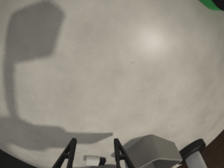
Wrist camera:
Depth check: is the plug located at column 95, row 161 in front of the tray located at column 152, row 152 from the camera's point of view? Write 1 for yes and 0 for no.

0

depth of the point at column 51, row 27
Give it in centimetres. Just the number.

6.6

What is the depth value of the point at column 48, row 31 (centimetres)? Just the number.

6.7

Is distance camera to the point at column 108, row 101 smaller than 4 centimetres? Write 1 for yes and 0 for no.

0

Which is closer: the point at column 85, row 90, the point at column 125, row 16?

point at column 125, row 16

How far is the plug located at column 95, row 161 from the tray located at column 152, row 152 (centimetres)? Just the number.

9.0

